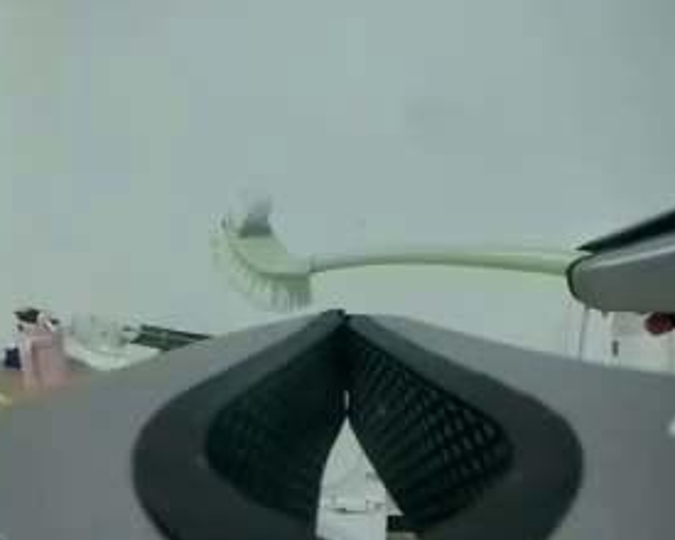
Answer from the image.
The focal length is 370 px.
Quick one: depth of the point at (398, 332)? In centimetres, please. 10.9 centimetres
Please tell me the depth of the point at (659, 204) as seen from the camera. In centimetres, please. 89.4 centimetres
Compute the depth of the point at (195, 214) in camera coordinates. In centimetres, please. 104.4 centimetres
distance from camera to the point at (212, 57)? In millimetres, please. 924 millimetres
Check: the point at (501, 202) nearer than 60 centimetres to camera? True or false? false
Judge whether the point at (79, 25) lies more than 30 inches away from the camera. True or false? true
